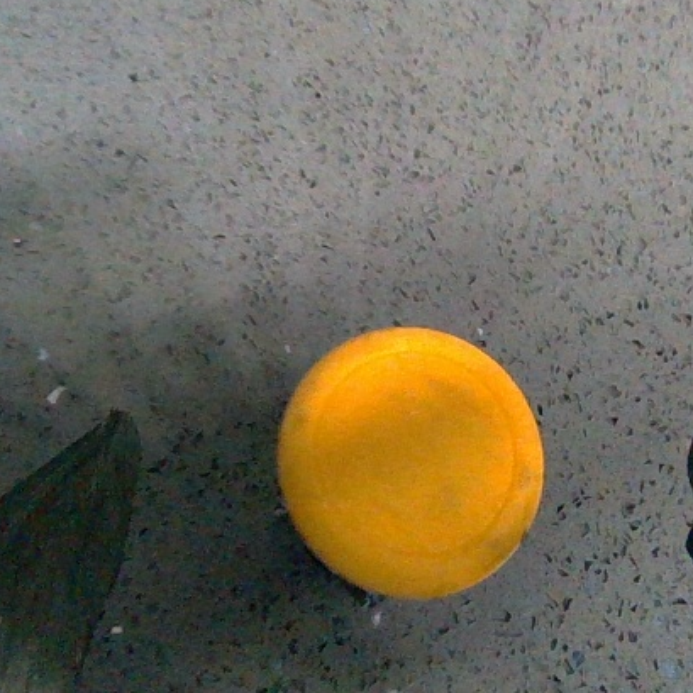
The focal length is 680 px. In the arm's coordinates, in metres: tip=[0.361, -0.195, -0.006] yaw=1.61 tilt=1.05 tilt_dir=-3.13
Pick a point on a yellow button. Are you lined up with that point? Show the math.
Yellow button: at (410, 461)
Going straight down, the gripper lands at: (406, 438)
Gap right in the image ≈ -0.001 m
Gap up in the image ≈ -0.006 m
Image right, in the arm's axes = (cos(yaw), sin(yaw)) = (cos(1.61), sin(1.61)) = (-0.039, 0.999)
Image up, in the arm's axes = (-sin(yaw), cos(yaw)) = (-0.999, -0.039)
Move = gap right × image right + gap up × image up = -0.001 × (-0.039, 0.999) + (-0.006) × (-0.999, -0.039) = (0.006, -0.001) m
Target = tip + move = (0.361, -0.195) + (0.006, -0.001) = (0.367, -0.196) m
Length of the move = √(0.006² + (-0.001)²) = 0.006 m
Lined up (within 0.02 m)? 0.006 < 0.02, so yes
